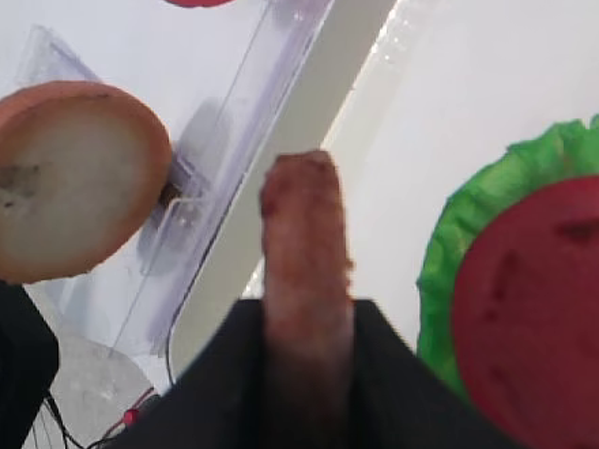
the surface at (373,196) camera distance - 248 millimetres
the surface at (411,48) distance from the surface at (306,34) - 44 millimetres
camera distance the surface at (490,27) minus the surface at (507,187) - 29 millimetres
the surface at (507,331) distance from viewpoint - 184 millimetres
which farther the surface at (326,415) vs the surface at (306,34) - The surface at (306,34)
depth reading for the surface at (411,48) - 235 millimetres
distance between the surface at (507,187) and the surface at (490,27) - 62 millimetres
